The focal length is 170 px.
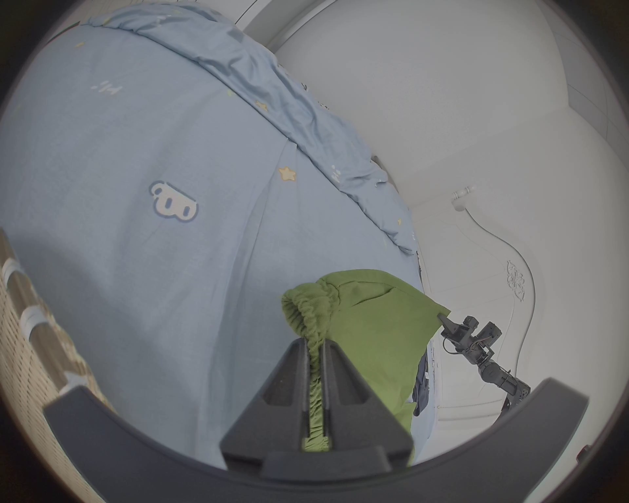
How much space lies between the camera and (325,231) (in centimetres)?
30.7

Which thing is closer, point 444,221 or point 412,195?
point 444,221

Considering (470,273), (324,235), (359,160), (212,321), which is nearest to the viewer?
(212,321)

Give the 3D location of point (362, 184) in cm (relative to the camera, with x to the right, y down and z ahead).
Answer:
(13.8, -19.7, 46.8)

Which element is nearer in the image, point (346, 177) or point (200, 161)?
point (200, 161)

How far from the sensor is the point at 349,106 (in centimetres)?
101.6

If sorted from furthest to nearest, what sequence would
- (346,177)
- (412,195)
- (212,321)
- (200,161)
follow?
(412,195) > (346,177) > (200,161) > (212,321)

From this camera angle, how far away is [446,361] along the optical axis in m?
0.673

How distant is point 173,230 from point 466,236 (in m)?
1.308

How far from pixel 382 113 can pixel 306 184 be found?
50.72 inches

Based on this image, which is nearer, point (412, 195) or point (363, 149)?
point (363, 149)

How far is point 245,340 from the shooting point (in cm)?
14.3

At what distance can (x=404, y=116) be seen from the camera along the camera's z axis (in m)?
1.016

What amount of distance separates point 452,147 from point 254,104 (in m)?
1.763

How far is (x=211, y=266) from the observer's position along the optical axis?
14.4 centimetres

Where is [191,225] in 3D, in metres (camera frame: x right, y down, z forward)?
(-0.117, -0.025, 0.139)

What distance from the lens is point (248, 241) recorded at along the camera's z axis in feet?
0.601

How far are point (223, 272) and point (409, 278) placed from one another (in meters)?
0.767

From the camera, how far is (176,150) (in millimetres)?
140

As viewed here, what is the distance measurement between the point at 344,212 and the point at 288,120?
0.246m

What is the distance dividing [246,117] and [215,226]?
0.237m

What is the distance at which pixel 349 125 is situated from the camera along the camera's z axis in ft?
1.735

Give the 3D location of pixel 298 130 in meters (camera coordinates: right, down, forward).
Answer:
(-0.037, -0.271, 0.330)
